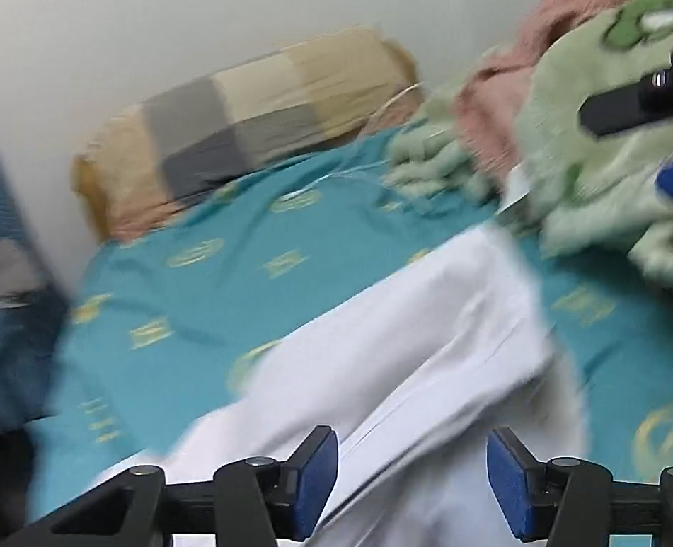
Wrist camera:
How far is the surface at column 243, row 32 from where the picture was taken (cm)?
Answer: The depth is 120.4 cm.
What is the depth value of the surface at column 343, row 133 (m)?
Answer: The depth is 1.062 m.
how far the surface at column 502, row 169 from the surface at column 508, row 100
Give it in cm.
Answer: It comes to 8.8 cm.
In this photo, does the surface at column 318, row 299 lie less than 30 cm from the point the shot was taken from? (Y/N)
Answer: N
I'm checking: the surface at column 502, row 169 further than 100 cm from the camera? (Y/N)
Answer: N
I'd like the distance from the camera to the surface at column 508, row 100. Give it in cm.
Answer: Roughly 60.2 cm.
